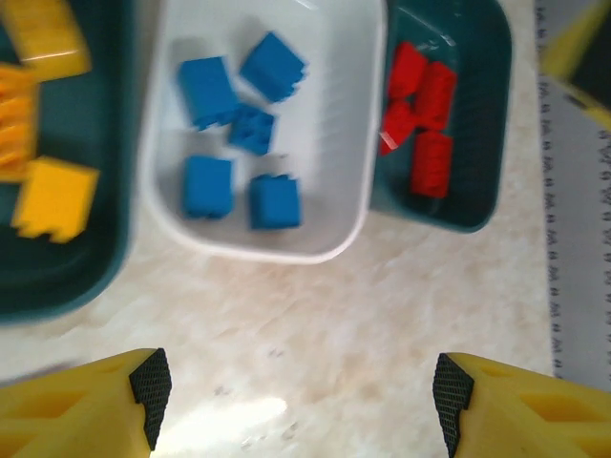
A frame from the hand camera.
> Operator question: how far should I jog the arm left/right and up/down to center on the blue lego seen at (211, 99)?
2.5 inches left and 1.6 inches up
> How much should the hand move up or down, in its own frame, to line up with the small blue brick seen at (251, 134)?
0.5 inches up
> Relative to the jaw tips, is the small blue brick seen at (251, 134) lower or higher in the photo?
higher
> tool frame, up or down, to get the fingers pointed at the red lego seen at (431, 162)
down
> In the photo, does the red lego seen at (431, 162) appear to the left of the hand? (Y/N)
N
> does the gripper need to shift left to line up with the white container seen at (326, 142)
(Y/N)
N
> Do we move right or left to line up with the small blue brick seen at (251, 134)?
left
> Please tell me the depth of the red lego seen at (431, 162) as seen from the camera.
about 15.3 inches
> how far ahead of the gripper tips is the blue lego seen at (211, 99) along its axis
about 8.2 inches
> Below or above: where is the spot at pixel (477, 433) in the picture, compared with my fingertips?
below
